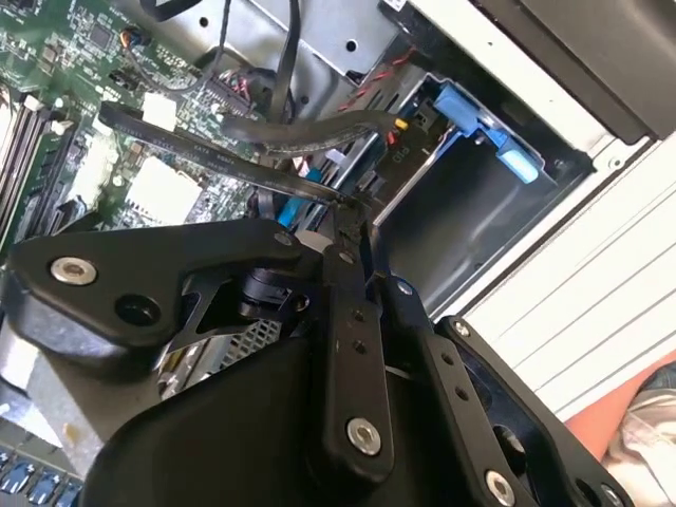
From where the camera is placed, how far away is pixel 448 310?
17.9 cm

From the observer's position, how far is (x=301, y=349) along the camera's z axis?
86mm

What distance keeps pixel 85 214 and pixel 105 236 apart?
10.05 inches

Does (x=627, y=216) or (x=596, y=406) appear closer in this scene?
(x=627, y=216)

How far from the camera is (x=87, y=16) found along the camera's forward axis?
0.266 metres

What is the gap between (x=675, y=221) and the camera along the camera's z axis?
0.323 metres

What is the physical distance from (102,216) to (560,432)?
1.118 feet

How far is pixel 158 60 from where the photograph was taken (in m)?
0.275

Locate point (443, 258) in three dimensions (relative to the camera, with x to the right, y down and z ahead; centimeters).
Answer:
(5.4, 0.3, 21.3)

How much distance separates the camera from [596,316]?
0.369m

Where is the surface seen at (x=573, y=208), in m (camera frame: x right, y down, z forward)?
(0.087, -0.016, 0.152)

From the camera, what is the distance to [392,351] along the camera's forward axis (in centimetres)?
10.4

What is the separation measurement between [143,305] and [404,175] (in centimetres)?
11.9

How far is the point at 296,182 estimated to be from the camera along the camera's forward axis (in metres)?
0.140

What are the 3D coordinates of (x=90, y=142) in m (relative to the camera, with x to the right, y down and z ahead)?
(-0.181, -0.081, 0.303)

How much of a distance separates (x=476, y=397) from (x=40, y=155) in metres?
0.322

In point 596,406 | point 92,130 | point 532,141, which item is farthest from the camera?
point 596,406

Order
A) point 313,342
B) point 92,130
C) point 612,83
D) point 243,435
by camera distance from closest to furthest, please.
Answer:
point 243,435, point 313,342, point 612,83, point 92,130

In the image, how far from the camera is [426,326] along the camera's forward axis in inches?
4.24

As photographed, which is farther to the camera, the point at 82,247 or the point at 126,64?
the point at 126,64

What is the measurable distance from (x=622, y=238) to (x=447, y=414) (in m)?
0.336

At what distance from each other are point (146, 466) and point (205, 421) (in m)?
0.010

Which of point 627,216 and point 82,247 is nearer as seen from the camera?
point 82,247
